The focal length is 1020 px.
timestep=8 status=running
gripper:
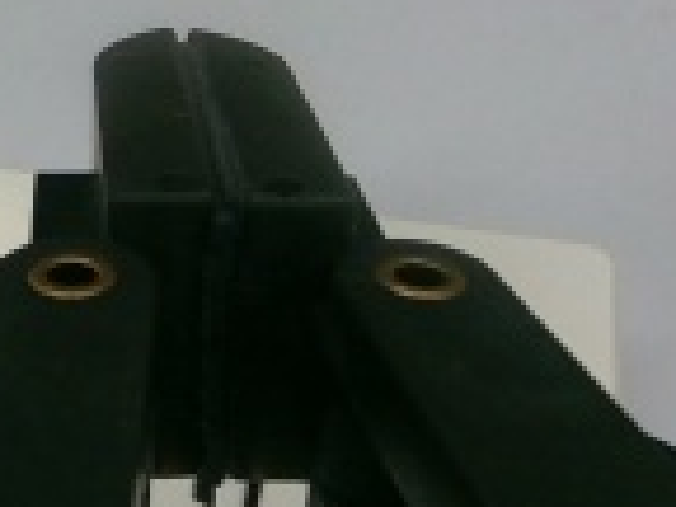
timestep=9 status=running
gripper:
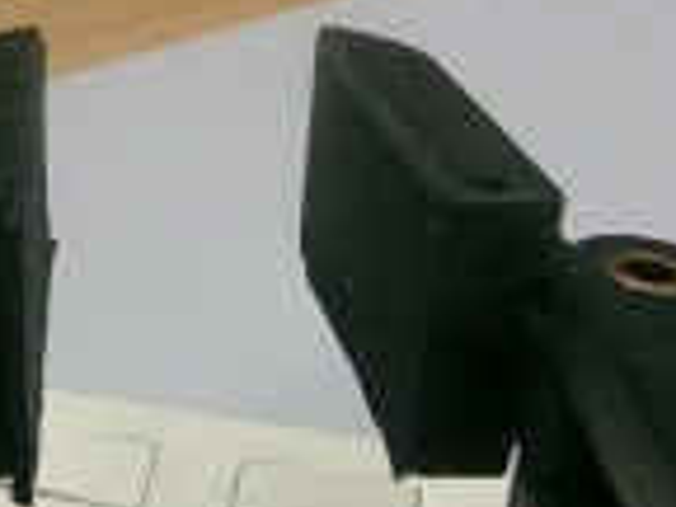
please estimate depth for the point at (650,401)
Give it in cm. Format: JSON {"answer_cm": 7.0}
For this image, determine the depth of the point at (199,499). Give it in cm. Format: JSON {"answer_cm": 17.5}
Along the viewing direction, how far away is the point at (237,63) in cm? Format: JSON {"answer_cm": 31.2}
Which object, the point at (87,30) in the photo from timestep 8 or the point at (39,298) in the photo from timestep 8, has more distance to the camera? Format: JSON {"answer": "point at (87,30) in the photo from timestep 8"}
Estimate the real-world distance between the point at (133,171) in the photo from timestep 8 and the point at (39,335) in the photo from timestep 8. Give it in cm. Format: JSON {"answer_cm": 2.2}
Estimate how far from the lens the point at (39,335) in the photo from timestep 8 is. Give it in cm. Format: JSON {"answer_cm": 6.9}
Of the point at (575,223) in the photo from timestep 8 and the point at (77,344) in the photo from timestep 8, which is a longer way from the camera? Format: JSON {"answer": "point at (575,223) in the photo from timestep 8"}
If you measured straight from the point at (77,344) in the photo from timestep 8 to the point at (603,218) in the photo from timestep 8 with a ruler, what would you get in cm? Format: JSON {"answer_cm": 15.6}
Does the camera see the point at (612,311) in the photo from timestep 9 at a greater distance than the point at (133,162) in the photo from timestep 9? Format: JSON {"answer": false}
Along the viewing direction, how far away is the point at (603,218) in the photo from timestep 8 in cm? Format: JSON {"answer_cm": 20.9}
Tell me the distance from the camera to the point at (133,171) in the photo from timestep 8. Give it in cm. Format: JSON {"answer_cm": 8.7}
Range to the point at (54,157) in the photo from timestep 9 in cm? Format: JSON {"answer_cm": 28.0}
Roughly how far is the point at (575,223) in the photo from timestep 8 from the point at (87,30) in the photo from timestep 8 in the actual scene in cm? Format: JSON {"answer_cm": 11.6}
